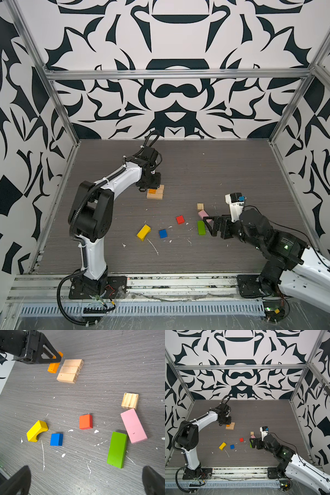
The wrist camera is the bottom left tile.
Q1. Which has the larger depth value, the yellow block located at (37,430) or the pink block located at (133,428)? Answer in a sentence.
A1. Between the yellow block located at (37,430) and the pink block located at (133,428), the greater distance from the camera belongs to the yellow block.

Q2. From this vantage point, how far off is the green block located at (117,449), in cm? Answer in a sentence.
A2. Seen from the camera, the green block located at (117,449) lies at a depth of 22.5 cm.

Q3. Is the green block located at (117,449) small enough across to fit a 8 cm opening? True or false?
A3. true

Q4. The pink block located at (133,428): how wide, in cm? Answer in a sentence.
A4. The real width of the pink block located at (133,428) is roughly 2.9 cm.

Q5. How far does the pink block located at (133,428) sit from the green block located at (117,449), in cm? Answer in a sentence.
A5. Going straight from the green block located at (117,449) to the pink block located at (133,428) covers 4.9 cm.

